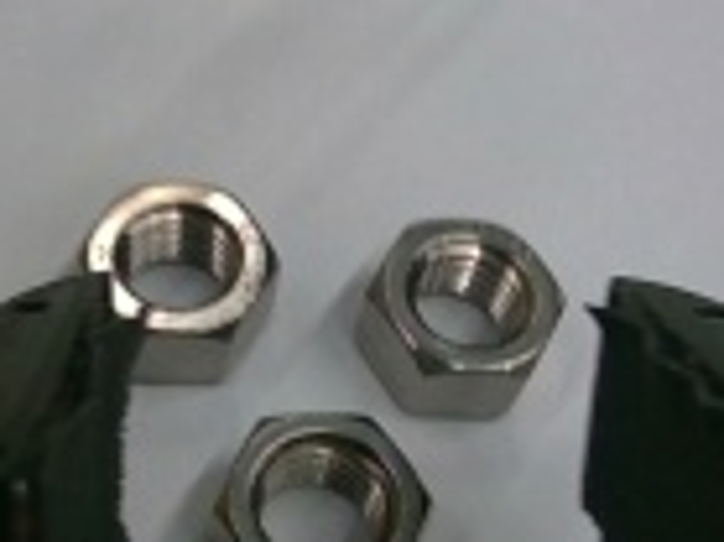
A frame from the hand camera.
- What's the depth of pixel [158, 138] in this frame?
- 0.152 metres
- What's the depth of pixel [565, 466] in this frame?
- 0.136 metres
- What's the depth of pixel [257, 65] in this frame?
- 0.161 metres
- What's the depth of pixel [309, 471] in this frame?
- 0.126 metres
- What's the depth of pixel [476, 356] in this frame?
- 0.128 metres
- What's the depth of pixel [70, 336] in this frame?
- 0.089 metres
